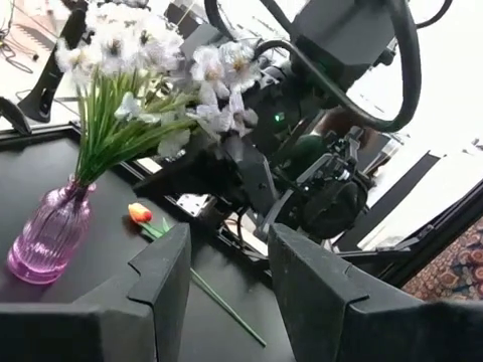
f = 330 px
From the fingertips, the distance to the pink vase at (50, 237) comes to 29.1 centimeters.
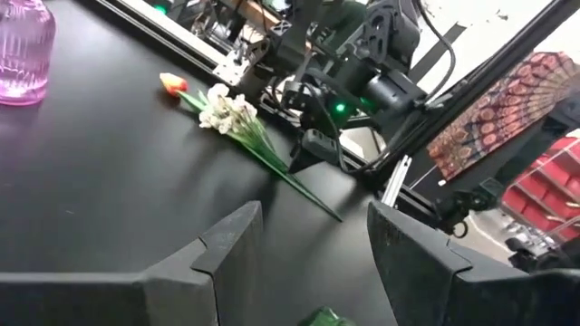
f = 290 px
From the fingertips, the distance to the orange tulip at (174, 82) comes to 43.9 centimeters.
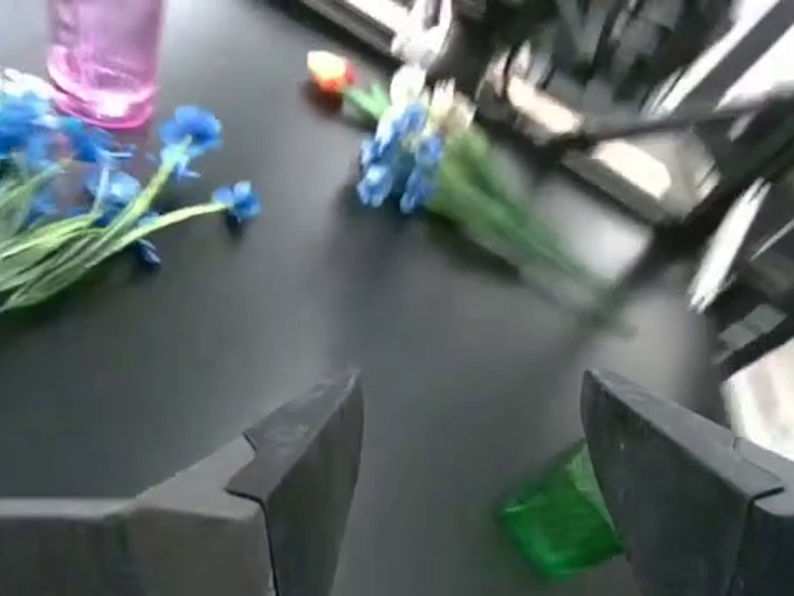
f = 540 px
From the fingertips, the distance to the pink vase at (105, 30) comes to 34.4 centimeters.
